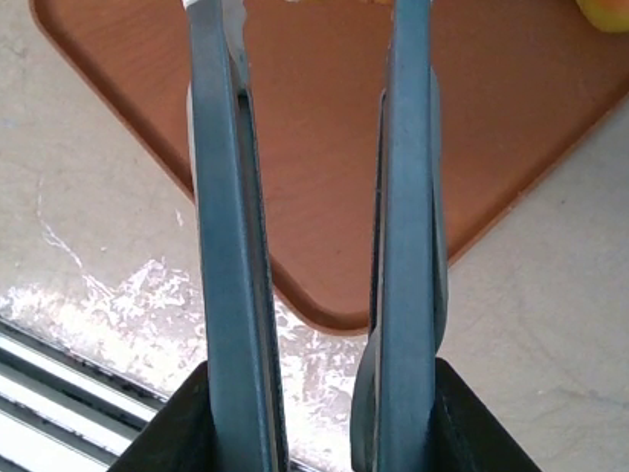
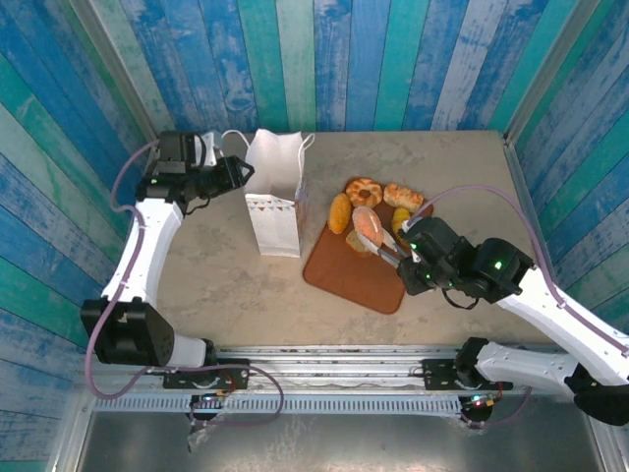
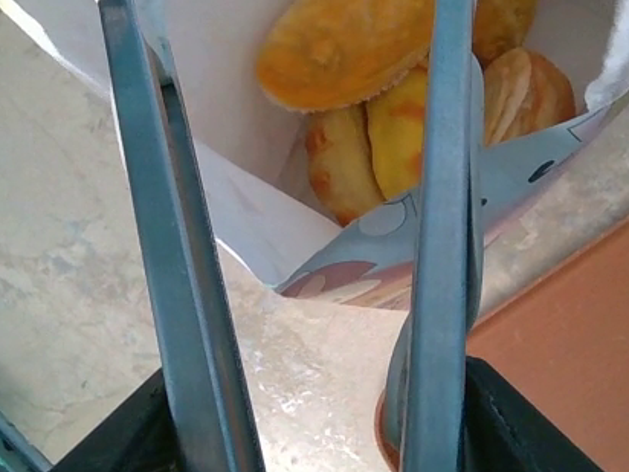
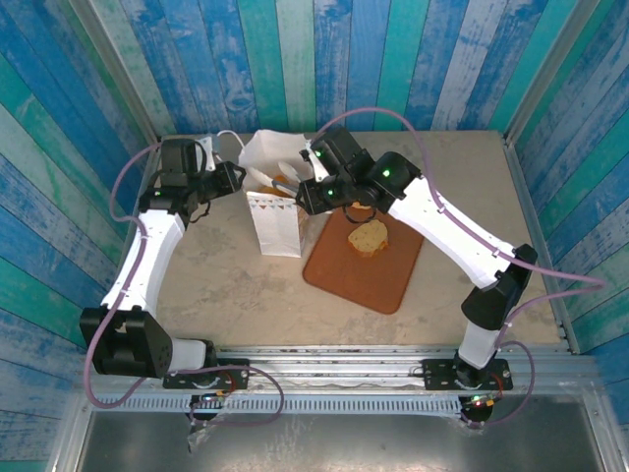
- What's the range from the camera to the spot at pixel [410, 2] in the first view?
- 10.9 cm
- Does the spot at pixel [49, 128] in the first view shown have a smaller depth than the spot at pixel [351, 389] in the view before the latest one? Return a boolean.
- true
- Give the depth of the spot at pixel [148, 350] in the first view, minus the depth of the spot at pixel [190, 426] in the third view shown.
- 24.5 cm
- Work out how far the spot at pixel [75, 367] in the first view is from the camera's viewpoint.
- 32.8 cm
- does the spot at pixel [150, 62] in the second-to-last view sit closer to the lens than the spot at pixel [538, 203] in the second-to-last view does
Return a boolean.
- true
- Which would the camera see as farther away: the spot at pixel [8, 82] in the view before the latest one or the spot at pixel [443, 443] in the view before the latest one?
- the spot at pixel [8, 82] in the view before the latest one
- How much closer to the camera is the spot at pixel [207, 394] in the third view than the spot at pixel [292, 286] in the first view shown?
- 23.2 cm
